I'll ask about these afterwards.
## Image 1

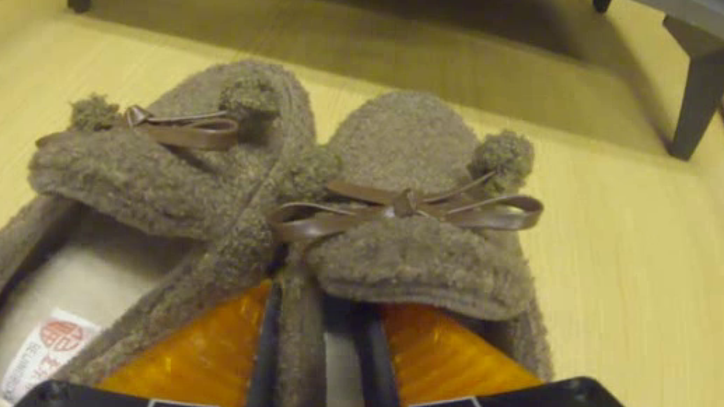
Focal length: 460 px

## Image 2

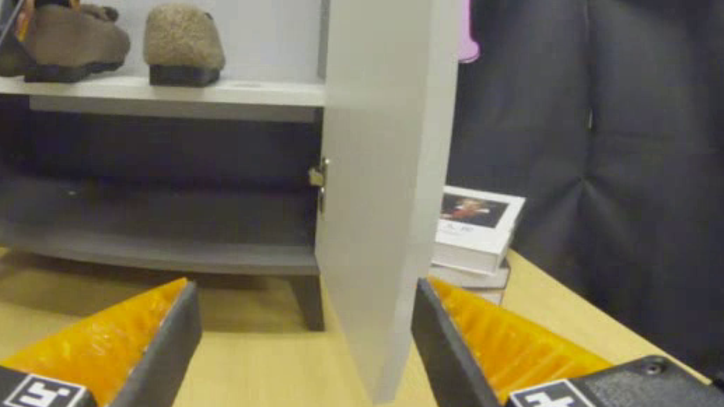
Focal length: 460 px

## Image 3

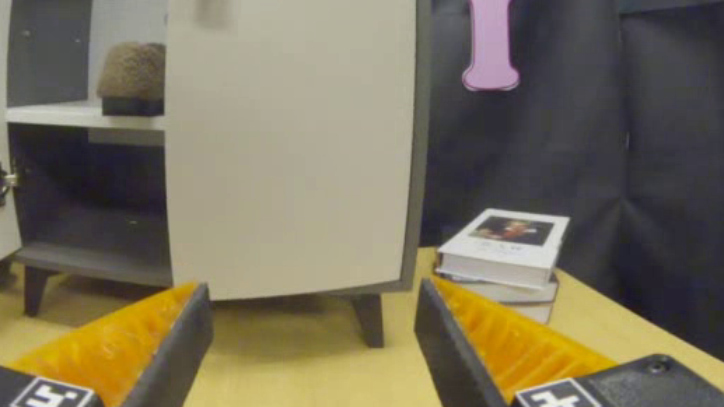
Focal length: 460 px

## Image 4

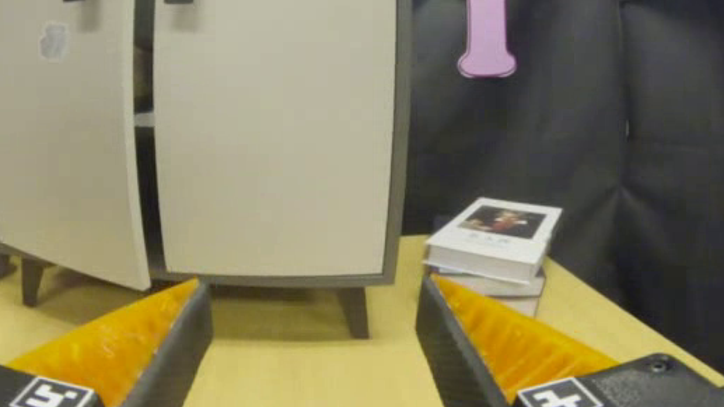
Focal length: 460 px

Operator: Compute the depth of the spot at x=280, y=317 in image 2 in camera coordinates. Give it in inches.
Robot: 21.2 inches.
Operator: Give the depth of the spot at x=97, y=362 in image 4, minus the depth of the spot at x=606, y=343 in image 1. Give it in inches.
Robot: -3.4 inches.
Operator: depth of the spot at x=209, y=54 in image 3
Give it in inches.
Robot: 15.1 inches.
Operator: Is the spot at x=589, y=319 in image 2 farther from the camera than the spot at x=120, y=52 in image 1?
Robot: Yes.
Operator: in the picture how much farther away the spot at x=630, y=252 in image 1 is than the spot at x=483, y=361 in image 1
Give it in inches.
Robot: 4.6 inches.
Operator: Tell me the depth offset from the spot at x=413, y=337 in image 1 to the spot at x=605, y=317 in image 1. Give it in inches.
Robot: 3.0 inches.
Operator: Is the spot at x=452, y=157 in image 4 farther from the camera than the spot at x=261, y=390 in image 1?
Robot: Yes.
